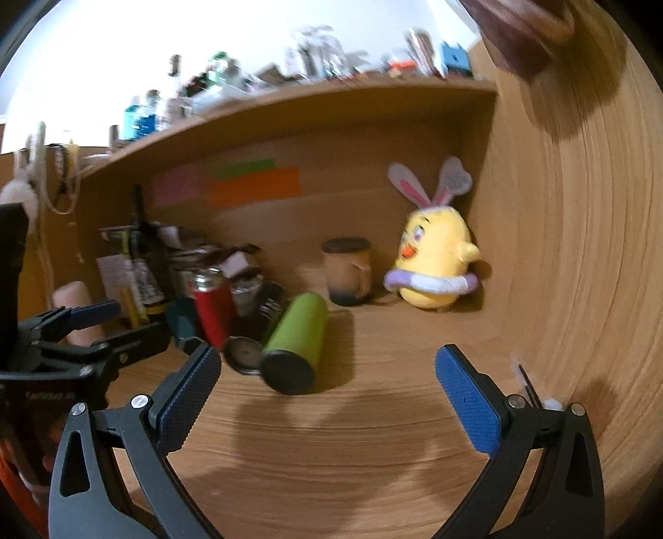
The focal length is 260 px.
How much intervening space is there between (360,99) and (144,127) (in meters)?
0.361

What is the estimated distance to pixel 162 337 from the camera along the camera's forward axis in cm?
13.2

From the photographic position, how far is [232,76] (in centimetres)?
34.0

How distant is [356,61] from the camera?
40.8cm

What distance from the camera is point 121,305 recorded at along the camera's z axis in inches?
17.38

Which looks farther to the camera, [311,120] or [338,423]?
[311,120]

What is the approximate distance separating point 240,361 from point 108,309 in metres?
0.192

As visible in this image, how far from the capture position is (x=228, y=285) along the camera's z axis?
0.365 m

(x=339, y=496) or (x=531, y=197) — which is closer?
(x=339, y=496)

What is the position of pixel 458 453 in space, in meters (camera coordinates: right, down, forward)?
(0.119, 0.160, 0.167)

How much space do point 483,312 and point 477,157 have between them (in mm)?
264

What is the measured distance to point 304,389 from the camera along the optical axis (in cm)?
27.3

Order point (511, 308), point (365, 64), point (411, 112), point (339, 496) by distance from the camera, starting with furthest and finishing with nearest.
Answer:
point (365, 64), point (411, 112), point (511, 308), point (339, 496)

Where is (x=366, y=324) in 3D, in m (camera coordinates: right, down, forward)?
(0.067, 0.081, 0.415)

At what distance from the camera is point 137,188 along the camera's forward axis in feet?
1.154

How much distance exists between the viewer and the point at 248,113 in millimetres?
283

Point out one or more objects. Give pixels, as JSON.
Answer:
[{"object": "wooden side wall", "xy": [580, 249]}]

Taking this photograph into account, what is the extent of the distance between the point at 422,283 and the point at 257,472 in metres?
0.323
